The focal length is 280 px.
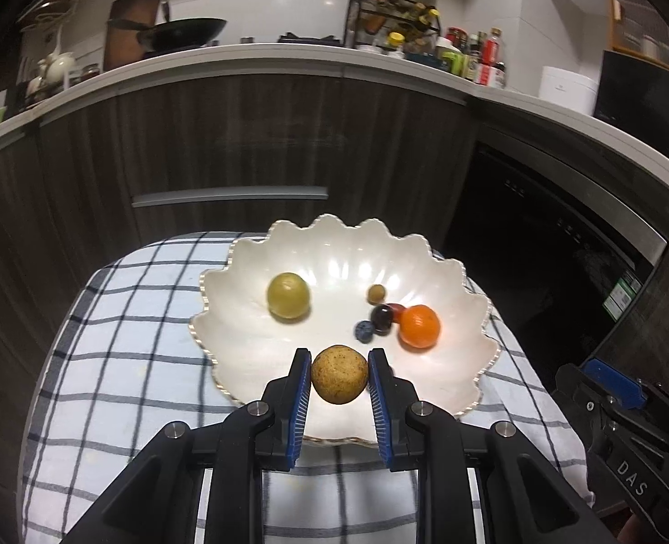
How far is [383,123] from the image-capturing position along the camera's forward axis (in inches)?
25.52

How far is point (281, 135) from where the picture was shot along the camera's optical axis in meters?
0.634

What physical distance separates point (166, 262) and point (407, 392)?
38.2 cm

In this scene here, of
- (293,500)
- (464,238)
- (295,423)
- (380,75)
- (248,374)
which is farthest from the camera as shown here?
(464,238)

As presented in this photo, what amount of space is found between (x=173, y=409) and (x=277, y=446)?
0.204 meters

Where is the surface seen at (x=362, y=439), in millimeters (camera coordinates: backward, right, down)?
(-151, 17, 105)

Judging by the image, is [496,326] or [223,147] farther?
[223,147]

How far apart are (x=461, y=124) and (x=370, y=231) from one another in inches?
22.85

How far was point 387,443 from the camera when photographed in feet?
0.210

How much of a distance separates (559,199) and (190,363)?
66.8 centimetres

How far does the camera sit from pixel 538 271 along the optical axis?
495 mm

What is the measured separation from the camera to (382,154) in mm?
706

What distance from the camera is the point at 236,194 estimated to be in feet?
2.308

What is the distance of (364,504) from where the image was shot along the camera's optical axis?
158 millimetres

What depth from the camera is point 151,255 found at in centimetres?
35.7

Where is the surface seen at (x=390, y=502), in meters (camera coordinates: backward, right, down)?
(-0.159, 0.043, 0.178)

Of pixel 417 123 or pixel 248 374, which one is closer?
pixel 248 374

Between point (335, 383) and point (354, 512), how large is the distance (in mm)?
145

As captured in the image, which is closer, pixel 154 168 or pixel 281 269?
pixel 281 269

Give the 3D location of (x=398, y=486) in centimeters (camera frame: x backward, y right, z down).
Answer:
(-17.0, 5.1, 17.0)

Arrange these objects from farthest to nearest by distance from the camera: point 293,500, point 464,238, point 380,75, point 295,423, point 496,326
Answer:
point 464,238 > point 380,75 > point 496,326 > point 293,500 > point 295,423

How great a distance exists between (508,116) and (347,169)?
1.507 feet

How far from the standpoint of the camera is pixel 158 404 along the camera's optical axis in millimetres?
197
